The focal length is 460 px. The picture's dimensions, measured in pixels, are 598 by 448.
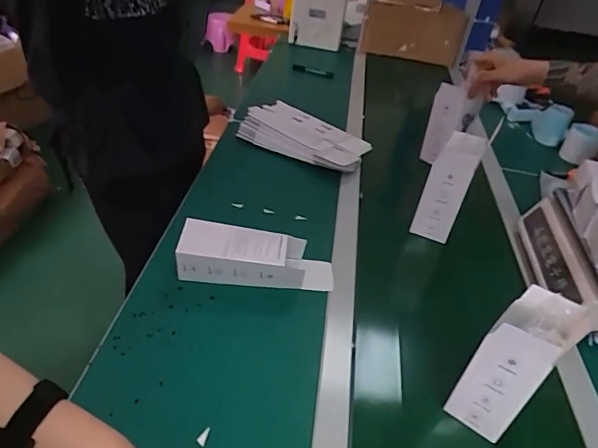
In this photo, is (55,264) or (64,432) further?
(55,264)

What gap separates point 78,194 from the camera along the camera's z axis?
191.3cm

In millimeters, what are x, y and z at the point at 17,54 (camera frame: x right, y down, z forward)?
(-1201, -726, 1948)

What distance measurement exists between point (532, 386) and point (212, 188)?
3.122 feet

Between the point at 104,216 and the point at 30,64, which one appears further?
the point at 104,216

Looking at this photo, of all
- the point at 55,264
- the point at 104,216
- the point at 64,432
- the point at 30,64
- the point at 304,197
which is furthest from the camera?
the point at 55,264

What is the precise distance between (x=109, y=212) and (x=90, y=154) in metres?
0.128

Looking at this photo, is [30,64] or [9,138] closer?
[30,64]

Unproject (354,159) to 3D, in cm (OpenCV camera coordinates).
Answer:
(12.2, -14.3, 100.1)

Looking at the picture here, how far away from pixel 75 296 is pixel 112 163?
140.1 centimetres

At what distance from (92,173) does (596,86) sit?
0.989 meters

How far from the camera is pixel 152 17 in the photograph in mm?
829

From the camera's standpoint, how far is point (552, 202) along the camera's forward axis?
0.841 meters

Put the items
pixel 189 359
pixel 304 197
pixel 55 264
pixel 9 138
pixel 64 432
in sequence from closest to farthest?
pixel 64 432, pixel 189 359, pixel 304 197, pixel 9 138, pixel 55 264

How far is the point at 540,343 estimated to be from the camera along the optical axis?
1.516 feet

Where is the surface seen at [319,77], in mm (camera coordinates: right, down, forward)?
(64, -459, 1425)

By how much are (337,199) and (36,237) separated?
60.23 inches

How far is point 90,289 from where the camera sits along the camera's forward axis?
80.27 inches

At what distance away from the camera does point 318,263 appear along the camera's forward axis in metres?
0.777

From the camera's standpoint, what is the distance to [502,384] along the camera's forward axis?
52.1 centimetres

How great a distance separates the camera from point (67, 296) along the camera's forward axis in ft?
6.569

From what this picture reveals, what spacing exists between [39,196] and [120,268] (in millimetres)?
445

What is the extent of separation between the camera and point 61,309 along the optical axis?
78.15 inches
